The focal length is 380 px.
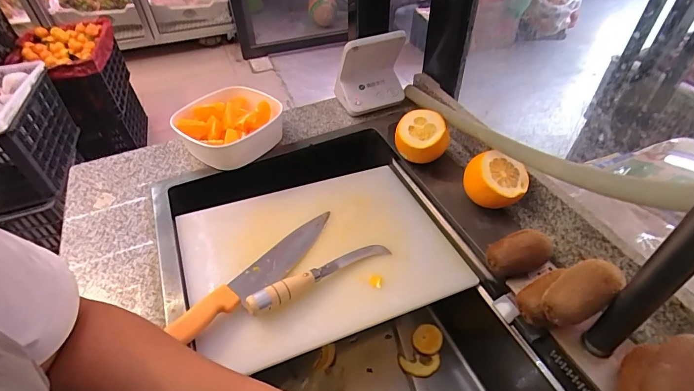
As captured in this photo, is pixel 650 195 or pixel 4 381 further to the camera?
pixel 650 195

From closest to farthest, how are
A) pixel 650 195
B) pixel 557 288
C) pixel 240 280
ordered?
pixel 650 195
pixel 557 288
pixel 240 280

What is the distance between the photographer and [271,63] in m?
2.461

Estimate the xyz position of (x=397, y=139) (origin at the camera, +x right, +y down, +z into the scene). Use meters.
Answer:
(0.078, -0.085, 0.585)

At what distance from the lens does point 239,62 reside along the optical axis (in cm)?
248.9

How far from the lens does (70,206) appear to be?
1.909 ft

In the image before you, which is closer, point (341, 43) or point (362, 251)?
point (362, 251)

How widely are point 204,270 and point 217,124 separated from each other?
0.251m

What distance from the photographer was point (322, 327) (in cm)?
45.2

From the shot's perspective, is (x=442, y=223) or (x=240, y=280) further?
(x=442, y=223)

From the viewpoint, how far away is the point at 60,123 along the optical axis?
4.709 feet

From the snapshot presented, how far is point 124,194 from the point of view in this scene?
1.950 feet

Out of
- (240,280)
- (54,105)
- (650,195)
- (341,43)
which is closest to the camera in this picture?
(650,195)

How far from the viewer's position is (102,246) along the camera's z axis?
52.4 centimetres

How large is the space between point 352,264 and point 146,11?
252.6 centimetres

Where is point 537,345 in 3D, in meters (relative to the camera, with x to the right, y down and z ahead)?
(0.215, 0.169, 0.429)

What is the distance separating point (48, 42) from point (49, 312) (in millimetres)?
1889

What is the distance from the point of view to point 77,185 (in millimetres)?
610

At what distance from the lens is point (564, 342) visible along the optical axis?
0.396m

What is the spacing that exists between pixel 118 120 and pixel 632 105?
5.991 ft

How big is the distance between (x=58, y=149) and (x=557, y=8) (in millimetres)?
2713

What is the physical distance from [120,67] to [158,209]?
64.03 inches

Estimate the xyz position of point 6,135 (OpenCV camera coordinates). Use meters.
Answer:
(-1.012, -0.177, 1.131)
